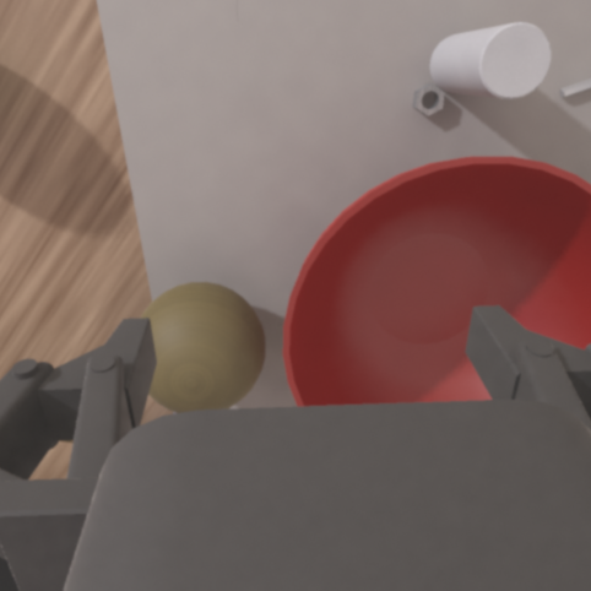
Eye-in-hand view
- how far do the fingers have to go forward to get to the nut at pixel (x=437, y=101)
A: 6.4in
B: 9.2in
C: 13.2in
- A
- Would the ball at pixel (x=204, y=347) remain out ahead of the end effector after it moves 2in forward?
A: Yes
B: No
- A
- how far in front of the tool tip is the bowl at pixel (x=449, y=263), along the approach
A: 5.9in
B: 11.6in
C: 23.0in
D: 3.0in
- A
